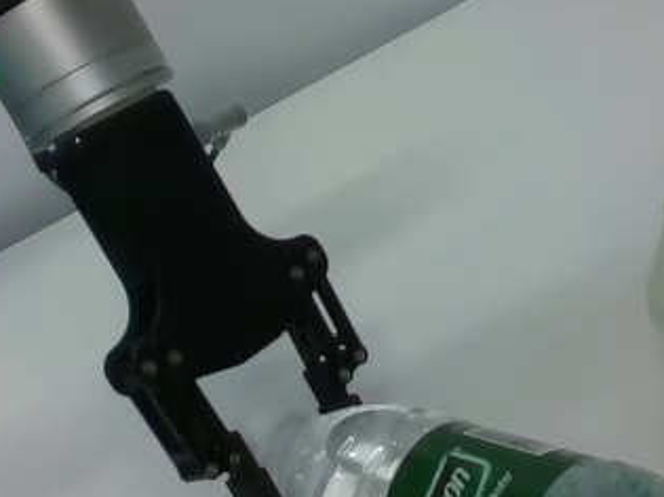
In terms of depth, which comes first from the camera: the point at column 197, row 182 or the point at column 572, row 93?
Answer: point at column 197, row 182
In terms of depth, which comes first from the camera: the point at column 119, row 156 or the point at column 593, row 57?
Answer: point at column 119, row 156
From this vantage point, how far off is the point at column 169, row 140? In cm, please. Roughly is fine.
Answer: 42
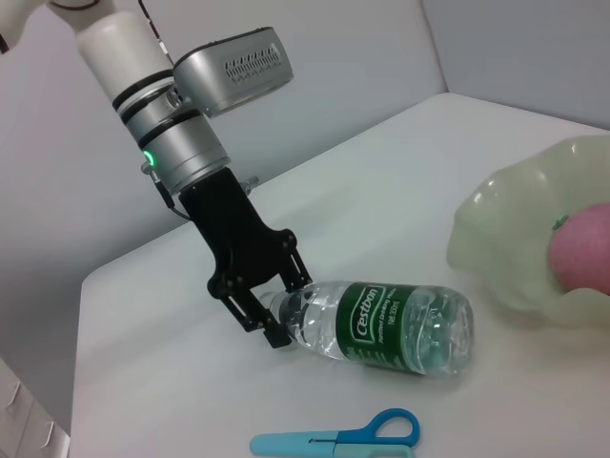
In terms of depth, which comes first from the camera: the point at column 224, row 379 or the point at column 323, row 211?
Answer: point at column 224, row 379
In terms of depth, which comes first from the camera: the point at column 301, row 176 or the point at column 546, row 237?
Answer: point at column 546, row 237
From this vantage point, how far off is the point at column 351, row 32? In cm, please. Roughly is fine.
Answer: 82
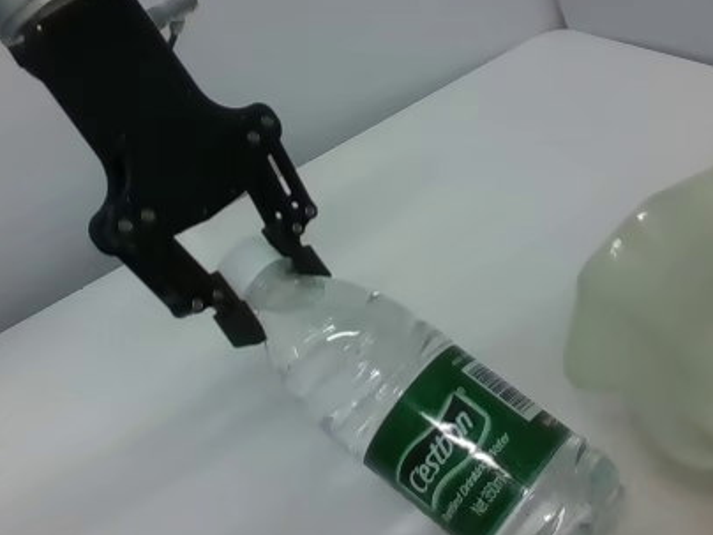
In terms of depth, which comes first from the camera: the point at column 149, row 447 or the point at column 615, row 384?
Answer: point at column 615, row 384
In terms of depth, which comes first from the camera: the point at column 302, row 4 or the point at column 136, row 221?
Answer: point at column 136, row 221
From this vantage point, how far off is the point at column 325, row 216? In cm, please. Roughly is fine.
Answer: 77
